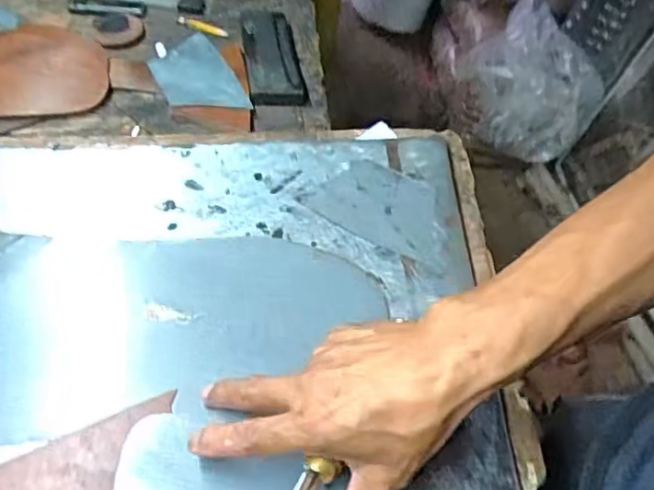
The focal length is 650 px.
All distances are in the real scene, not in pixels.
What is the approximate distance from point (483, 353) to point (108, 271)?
288mm

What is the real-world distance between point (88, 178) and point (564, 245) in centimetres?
37.4

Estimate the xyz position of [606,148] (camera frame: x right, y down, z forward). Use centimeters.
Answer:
(79.2, -27.4, 184.4)

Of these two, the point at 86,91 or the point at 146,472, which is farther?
the point at 86,91

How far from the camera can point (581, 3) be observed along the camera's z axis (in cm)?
170.0

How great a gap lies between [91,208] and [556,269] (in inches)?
13.97

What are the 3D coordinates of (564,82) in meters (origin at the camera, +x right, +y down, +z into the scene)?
(0.603, -0.413, 1.654)

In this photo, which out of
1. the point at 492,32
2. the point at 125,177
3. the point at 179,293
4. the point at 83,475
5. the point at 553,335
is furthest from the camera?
the point at 492,32

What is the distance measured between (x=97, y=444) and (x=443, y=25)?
6.155 ft

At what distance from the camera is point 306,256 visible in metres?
0.499

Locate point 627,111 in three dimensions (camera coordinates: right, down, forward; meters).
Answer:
(0.823, -0.365, 1.781)

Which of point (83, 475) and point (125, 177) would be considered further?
point (125, 177)

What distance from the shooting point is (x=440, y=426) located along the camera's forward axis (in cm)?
33.7

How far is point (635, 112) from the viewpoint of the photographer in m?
1.789

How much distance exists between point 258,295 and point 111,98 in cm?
28.1

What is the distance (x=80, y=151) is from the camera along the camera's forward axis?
0.549 meters

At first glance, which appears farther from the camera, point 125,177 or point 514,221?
point 514,221

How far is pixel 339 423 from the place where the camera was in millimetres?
342

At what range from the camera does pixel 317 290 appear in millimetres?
483

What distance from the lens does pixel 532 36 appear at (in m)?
1.755

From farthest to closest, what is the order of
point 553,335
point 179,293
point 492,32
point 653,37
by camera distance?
point 492,32 > point 653,37 > point 179,293 > point 553,335

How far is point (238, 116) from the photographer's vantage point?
2.023 ft
